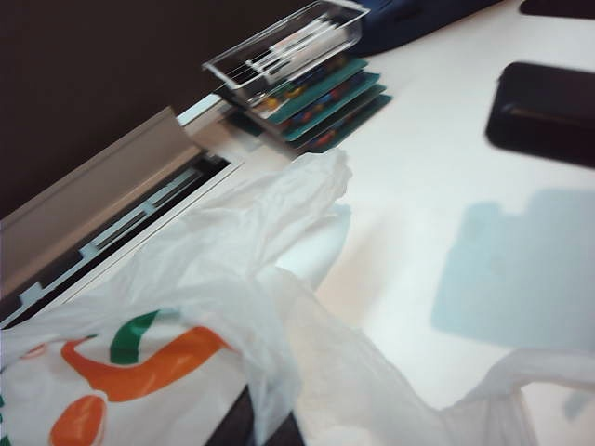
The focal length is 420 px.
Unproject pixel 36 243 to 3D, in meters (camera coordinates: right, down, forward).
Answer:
(-0.299, 0.022, 0.472)

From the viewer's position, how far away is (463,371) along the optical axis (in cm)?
26.0

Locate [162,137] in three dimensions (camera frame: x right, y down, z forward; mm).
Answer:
(-175, -106, 516)

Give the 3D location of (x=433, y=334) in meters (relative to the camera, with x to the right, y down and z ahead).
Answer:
(0.085, 0.073, 0.281)

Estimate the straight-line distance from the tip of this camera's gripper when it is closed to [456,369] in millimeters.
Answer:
202

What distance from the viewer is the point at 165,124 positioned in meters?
0.51

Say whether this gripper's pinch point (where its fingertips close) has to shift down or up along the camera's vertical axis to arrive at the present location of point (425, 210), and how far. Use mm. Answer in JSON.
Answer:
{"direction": "up", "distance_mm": 49}

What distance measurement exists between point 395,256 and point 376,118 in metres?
0.19

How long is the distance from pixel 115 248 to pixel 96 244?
31 mm

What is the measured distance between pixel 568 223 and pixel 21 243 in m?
0.52

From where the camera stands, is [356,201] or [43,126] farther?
[43,126]

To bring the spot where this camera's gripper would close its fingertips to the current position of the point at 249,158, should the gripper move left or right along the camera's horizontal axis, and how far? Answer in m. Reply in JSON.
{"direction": "left", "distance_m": 0.055}

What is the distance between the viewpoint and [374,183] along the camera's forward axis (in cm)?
39.5

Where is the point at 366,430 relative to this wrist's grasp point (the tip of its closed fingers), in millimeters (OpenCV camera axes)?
(44, 80, 146)

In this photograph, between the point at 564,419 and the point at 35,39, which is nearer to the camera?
the point at 564,419

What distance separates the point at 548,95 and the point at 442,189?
0.673 ft

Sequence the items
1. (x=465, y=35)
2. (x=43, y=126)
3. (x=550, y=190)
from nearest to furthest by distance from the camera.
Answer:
1. (x=550, y=190)
2. (x=43, y=126)
3. (x=465, y=35)

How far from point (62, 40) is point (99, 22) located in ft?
0.14

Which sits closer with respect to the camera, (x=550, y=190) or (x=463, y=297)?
(x=463, y=297)

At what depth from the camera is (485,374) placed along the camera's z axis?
10.00 inches

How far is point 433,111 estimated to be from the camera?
0.44m

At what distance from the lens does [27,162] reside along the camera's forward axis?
469 mm

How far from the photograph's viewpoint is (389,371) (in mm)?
264

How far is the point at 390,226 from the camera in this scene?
1.164 ft

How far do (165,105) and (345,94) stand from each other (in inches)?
9.42

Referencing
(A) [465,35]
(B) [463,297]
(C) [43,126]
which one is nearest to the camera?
(B) [463,297]

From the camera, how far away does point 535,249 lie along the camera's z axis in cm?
30.0
